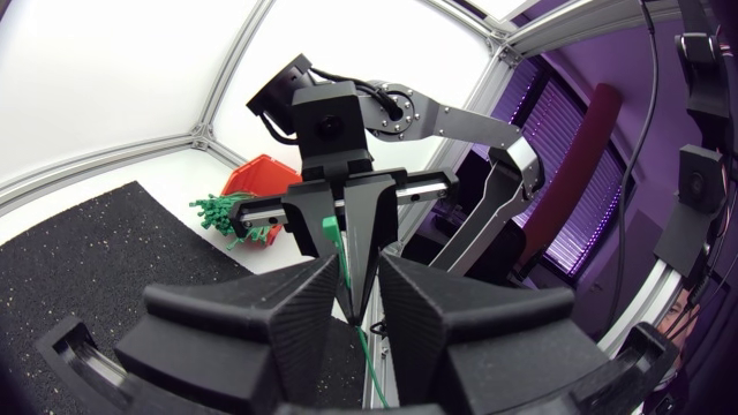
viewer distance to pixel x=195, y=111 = 69.7 cm
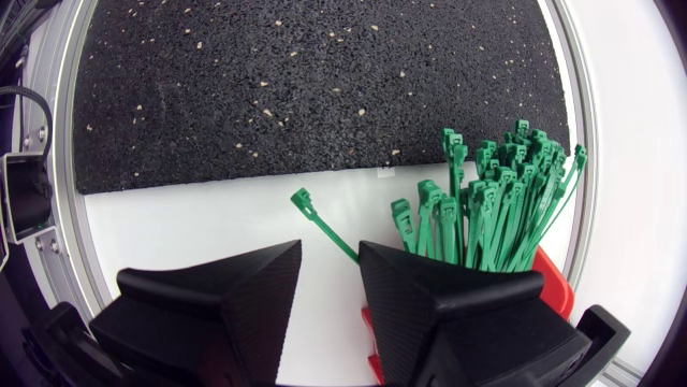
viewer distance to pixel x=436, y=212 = 11.1 cm
